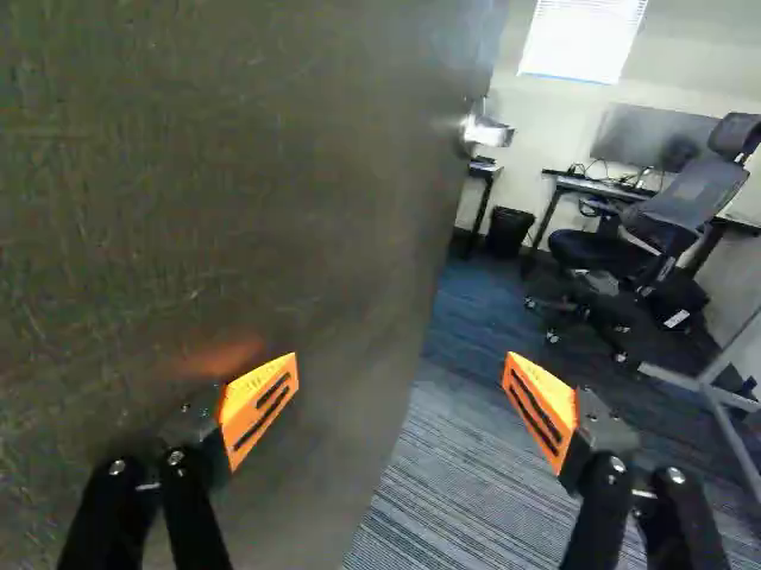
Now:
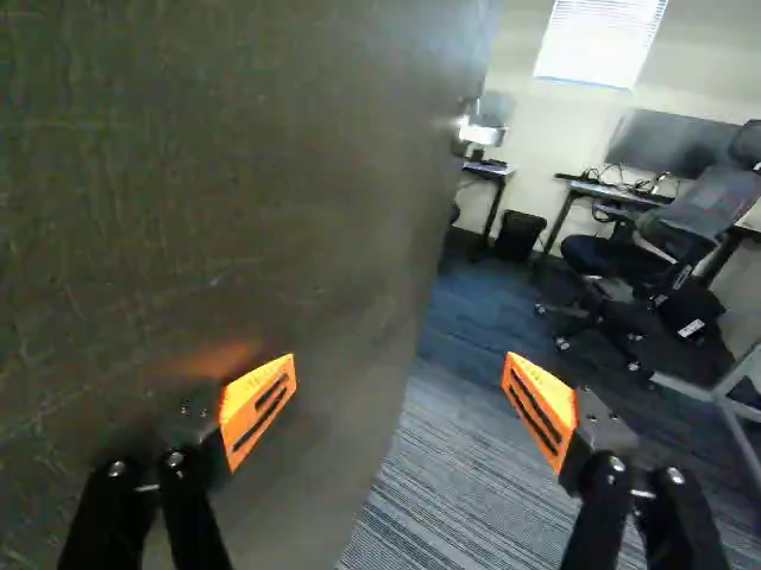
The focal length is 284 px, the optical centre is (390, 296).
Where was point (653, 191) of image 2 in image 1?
[637, 185]
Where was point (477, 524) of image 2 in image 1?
[470, 517]
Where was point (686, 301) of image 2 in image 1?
[671, 292]
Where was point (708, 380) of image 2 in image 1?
[693, 369]
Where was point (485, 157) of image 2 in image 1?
[473, 154]
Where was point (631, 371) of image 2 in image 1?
[619, 362]
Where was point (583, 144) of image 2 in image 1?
[568, 139]
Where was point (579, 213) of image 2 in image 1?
[566, 208]
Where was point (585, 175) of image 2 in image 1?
[571, 170]
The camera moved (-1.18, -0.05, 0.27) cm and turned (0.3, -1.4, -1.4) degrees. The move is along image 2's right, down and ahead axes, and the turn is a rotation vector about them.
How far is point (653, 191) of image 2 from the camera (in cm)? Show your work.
Match in image 1: (637, 185)
Lens distortion: small
With the camera's turn undone = (637, 185) rotated by (-0.3, 1.4, 1.4) degrees = (652, 191)
Parallax in x = 652 - 653 = -1 px, too small to triangulate
Estimated depth ≈ 206.7 cm
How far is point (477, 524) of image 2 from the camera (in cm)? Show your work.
Match in image 1: (470, 517)
Lens distortion: small
With the camera's turn undone = (470, 517) rotated by (-0.3, 1.4, 1.4) degrees = (472, 523)
Parallax in x = 472 - 477 = -5 px, too small to triangulate
Estimated depth ≈ 84.7 cm
